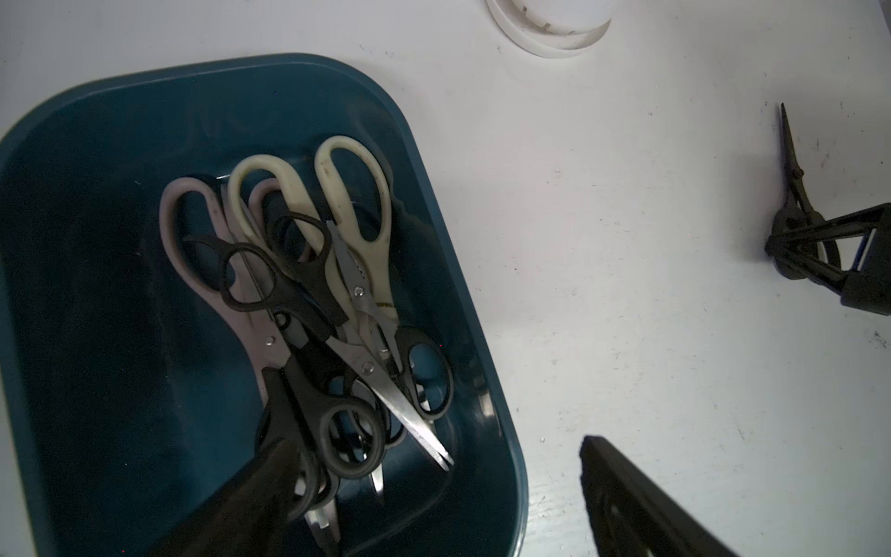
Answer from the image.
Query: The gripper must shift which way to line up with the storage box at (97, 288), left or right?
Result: Left, no doubt.
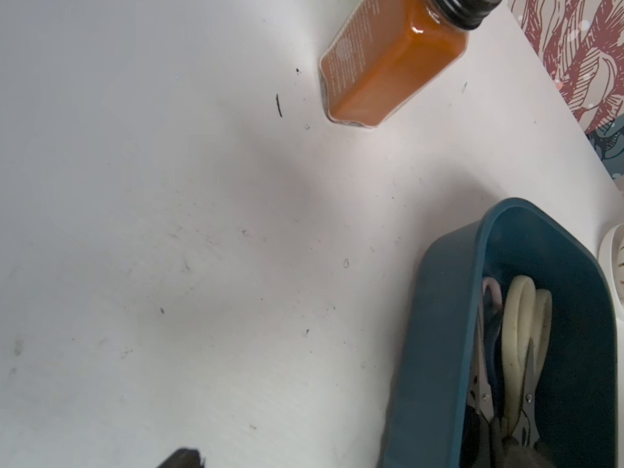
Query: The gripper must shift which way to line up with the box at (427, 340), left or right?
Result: Right, no doubt.
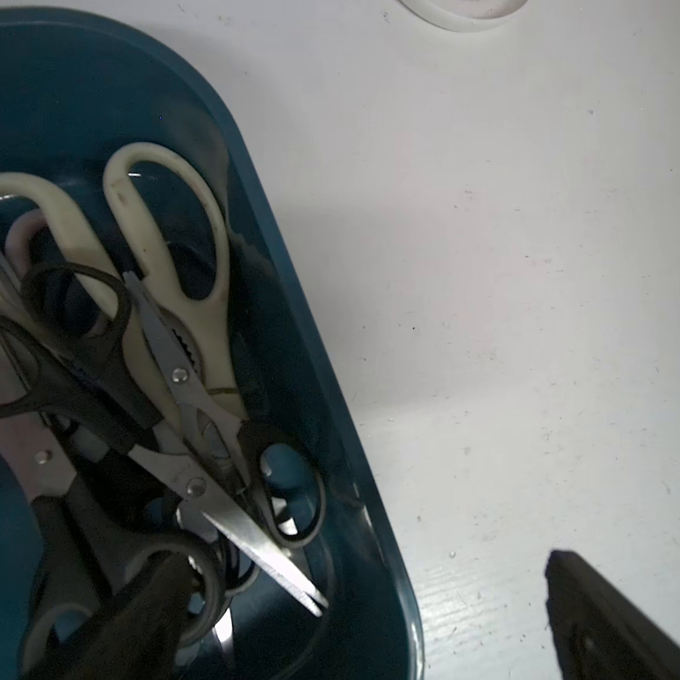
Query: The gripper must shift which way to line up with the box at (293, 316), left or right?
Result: Left, no doubt.
